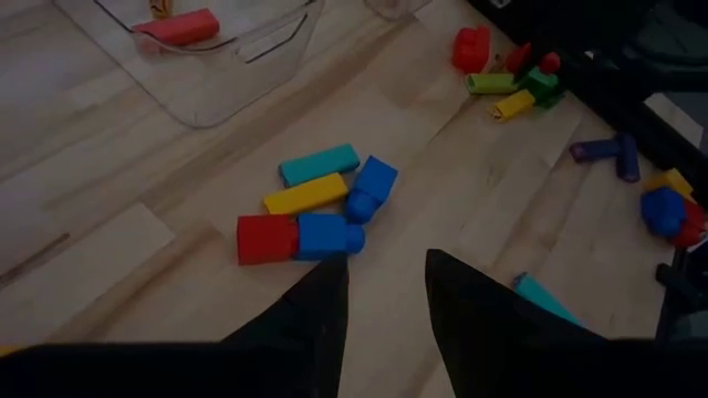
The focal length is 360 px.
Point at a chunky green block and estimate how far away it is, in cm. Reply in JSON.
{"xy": [337, 159], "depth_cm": 34.4}
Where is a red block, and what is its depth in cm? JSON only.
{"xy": [267, 232], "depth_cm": 27.8}
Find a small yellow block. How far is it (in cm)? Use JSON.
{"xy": [669, 178], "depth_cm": 48.1}
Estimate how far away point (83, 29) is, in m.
0.330
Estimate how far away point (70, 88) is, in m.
0.304
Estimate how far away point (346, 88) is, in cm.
40.2
